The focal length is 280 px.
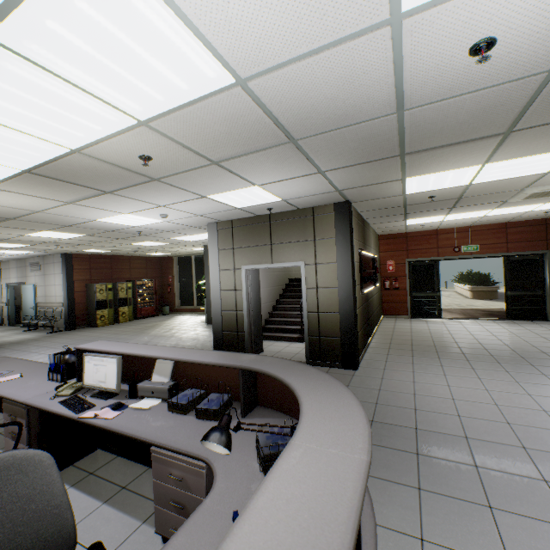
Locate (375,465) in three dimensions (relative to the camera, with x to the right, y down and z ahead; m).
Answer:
(1.00, 1.88, 2.72)

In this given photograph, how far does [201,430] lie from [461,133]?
146 inches

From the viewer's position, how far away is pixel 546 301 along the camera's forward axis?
895 centimetres

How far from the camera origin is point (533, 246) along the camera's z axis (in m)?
8.91

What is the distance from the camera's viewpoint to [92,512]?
7.63ft

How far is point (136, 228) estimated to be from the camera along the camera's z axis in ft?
23.0

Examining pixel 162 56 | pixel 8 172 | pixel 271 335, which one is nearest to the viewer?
pixel 162 56

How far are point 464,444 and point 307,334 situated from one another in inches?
123

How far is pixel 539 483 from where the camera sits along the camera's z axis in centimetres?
240

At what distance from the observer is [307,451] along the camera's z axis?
1123mm

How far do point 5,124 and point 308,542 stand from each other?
342 cm

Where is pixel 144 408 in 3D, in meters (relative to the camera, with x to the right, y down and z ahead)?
(-1.18, 1.21, 2.49)

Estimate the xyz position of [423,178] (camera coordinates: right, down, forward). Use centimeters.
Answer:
(227, -148, 421)

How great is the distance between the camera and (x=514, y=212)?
24.6 ft

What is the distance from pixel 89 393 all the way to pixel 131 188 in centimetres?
275

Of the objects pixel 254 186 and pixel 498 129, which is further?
pixel 254 186

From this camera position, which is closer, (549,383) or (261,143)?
(261,143)

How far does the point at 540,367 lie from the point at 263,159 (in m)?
6.11

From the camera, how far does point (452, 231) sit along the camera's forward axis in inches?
388

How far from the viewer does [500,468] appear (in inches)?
102

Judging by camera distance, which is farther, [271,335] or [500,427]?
[271,335]

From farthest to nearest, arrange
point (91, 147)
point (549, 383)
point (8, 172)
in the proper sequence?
1. point (549, 383)
2. point (8, 172)
3. point (91, 147)

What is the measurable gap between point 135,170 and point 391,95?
289cm
